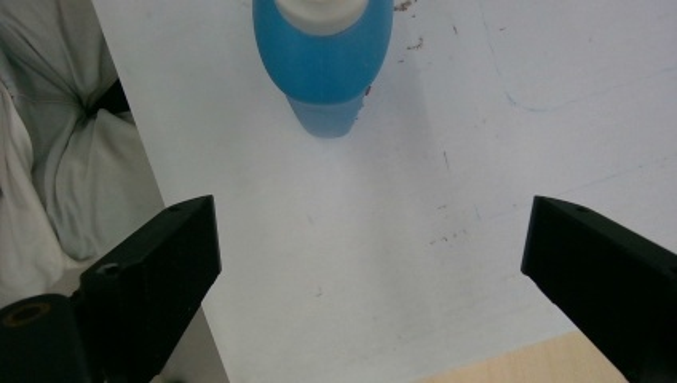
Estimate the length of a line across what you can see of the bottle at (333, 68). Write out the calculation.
Physical size ≈ 4.3 cm
Edges: (265, 68), (380, 68)
Apparent size = 380 − 265 = 115 px
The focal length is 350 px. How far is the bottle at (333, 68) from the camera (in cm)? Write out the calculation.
Distance from the camera = focal length × physical size ÷ apparent size = 350 × 4.3 ÷ 115 = 13.1 cm
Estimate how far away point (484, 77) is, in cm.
28.7
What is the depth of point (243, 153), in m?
0.288
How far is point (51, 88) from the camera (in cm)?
42.3
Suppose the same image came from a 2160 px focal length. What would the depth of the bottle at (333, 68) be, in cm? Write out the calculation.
Distance from the camera = focal length × physical size ÷ apparent size = 2160 × 4.3 ÷ 115 = 80.8 cm
